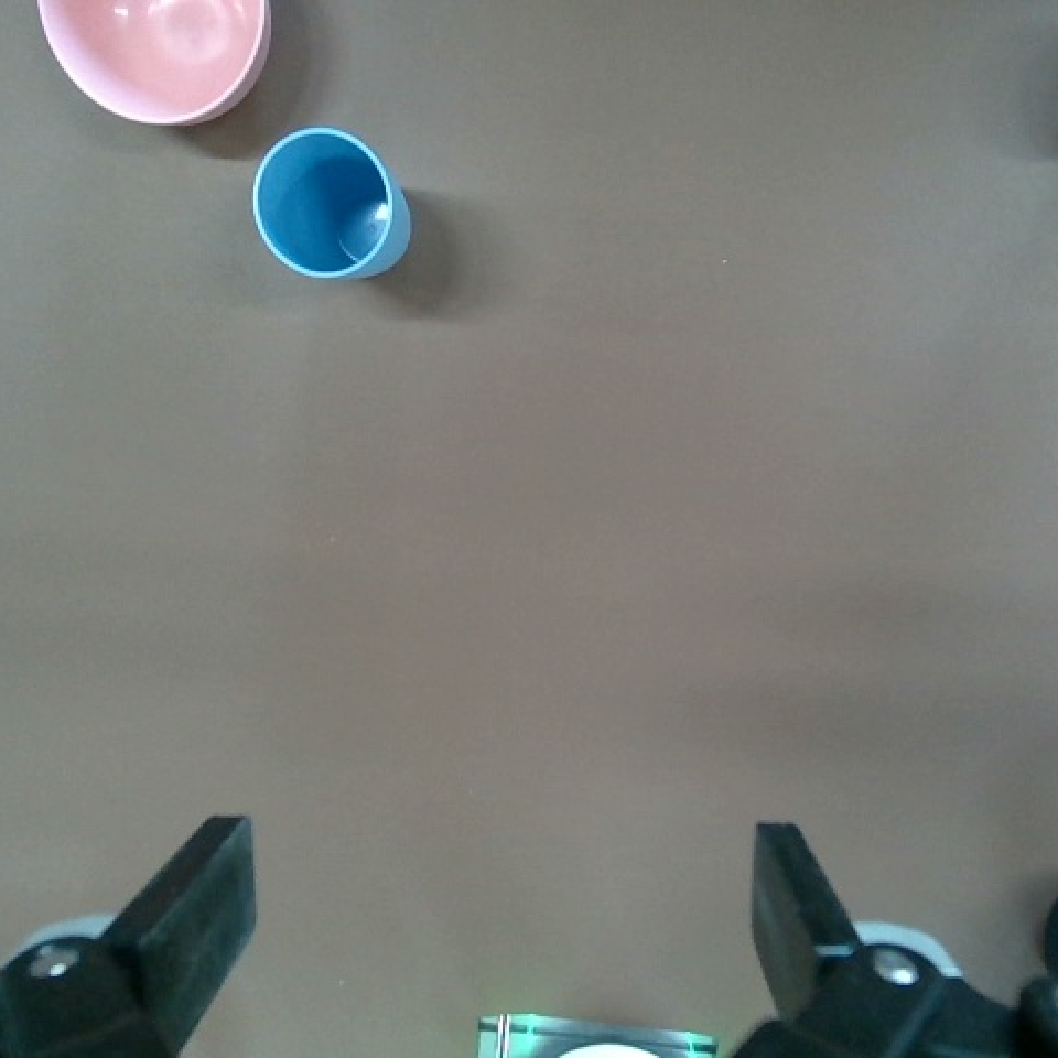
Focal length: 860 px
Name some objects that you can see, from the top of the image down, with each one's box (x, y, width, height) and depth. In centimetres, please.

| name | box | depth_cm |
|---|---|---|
| pink bowl | [40, 0, 231, 126] | 54.4 |
| blue cup | [253, 128, 159, 152] | 54.7 |

